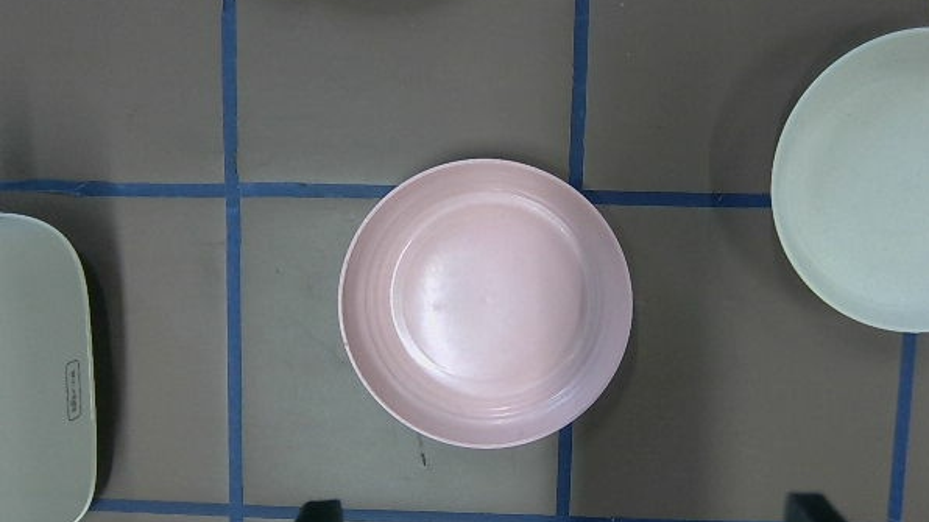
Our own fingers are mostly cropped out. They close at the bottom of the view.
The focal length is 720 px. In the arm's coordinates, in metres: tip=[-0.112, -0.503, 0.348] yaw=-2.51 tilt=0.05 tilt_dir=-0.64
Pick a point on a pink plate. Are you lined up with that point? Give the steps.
Pink plate: pixel (485, 301)
Where the gripper would land: (532, 303)
Gap right in the image ≈ -0.034 m
Gap up in the image ≈ 0.003 m
Image right, in the arm's axes = (cos(yaw), sin(yaw)) = (cos(-2.51), sin(-2.51)) = (-0.807, -0.590)
Image up, in the arm's axes = (-sin(yaw), cos(yaw)) = (0.590, -0.807)
Move = gap right * image right + gap up * image up = -0.034 * (-0.807, -0.590) + 0.003 * (0.590, -0.807) = (0.029, 0.018) m
Target = tip + move = (-0.112, -0.503) + (0.029, 0.018) = (-0.083, -0.485) m
Length of the move = sqrt(0.029^2 + 0.018^2) = 0.034 m
Lined up (within 0.02 m)? 0.034 >= 0.02, so no
